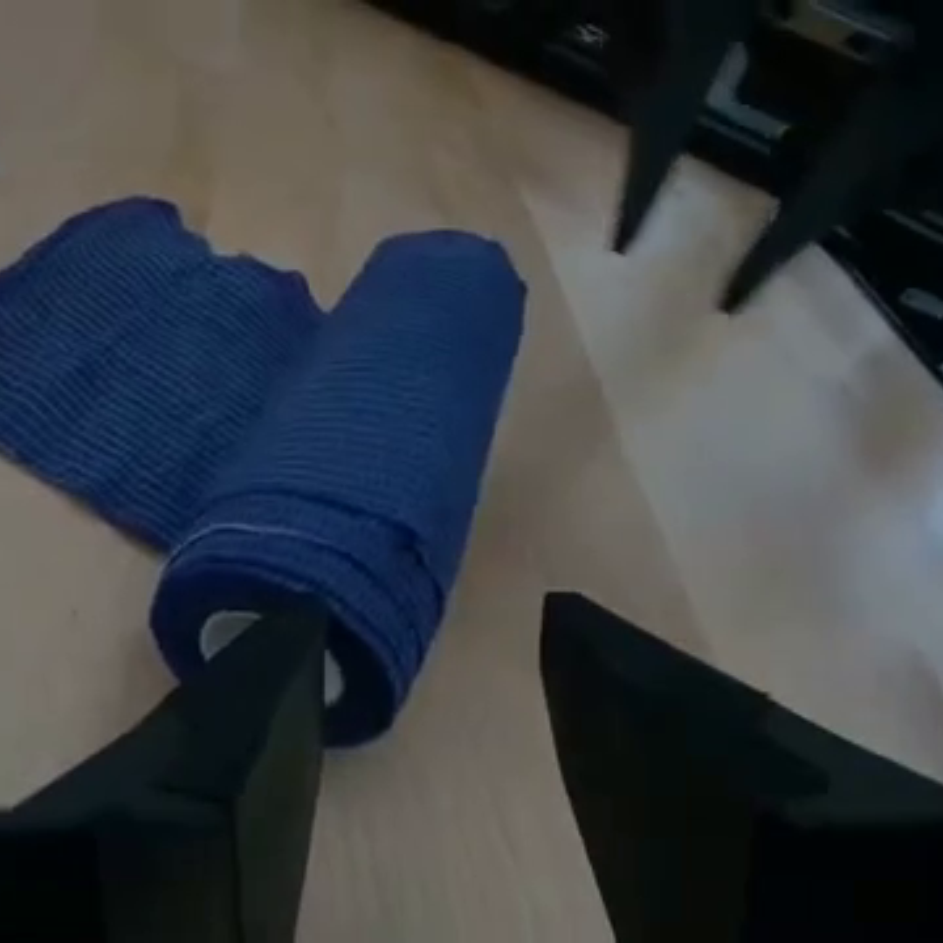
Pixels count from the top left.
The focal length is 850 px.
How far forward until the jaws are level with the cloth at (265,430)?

1.2 in

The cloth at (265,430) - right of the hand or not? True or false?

false

